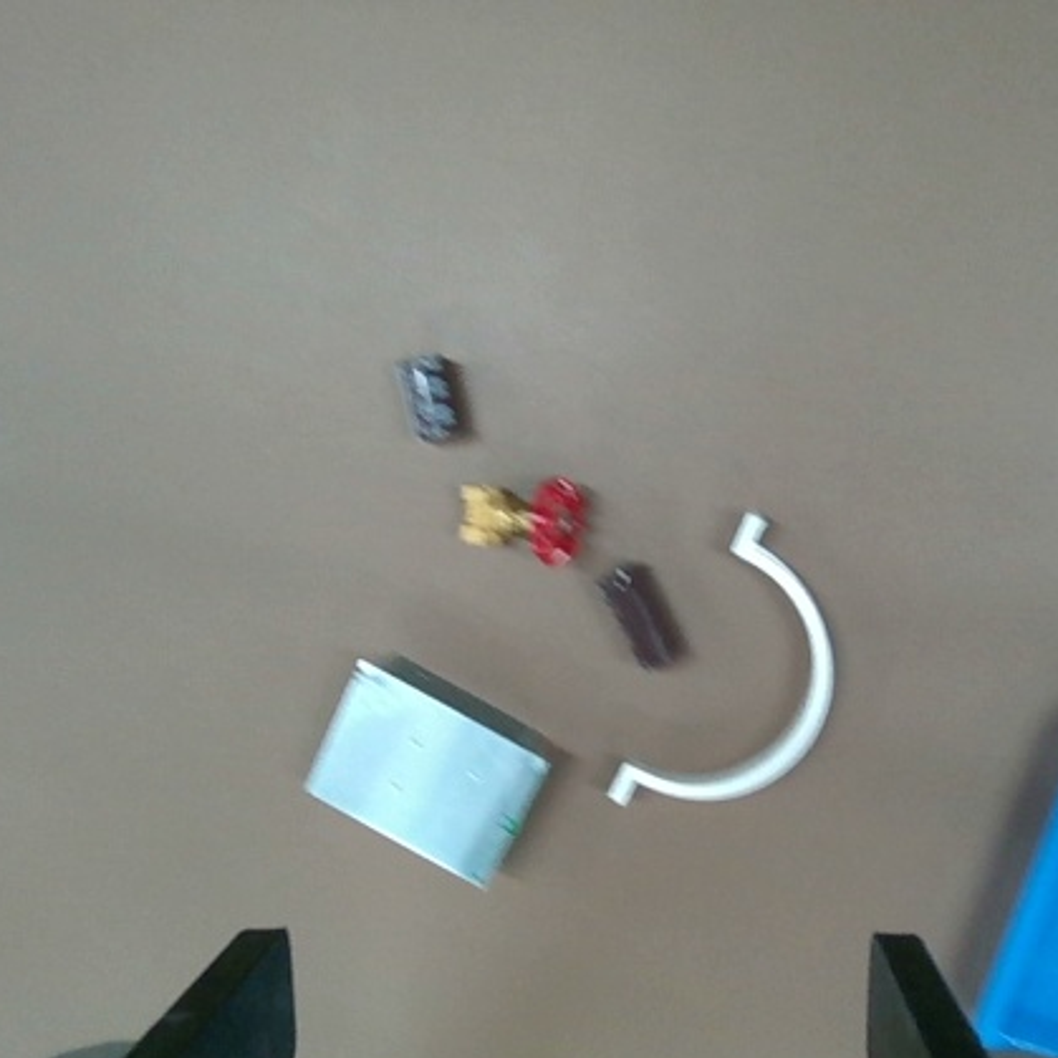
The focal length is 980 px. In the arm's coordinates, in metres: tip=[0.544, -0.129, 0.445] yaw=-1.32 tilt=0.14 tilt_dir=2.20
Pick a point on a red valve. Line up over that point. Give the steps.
Red valve: at (559, 498)
Where the gripper would land: (721, 614)
Gap right in the image ≈ -0.091 m
Gap up in the image ≈ 0.074 m
Image right, in the arm's axes = (cos(yaw), sin(yaw)) = (cos(-1.32), sin(-1.32)) = (0.248, -0.969)
Image up, in the arm's axes = (-sin(yaw), cos(yaw)) = (0.969, 0.248)
Move = gap right × image right + gap up × image up = -0.091 × (0.248, -0.969) + 0.074 × (0.969, 0.248) = (0.049, 0.107) m
Goal = tip + move = (0.544, -0.129) + (0.049, 0.107) = (0.593, -0.022) m
Length of the move = √(0.049² + 0.107²) = 0.118 m
Already lined up (within 0.02 m)? 0.118 ≥ 0.02, so no
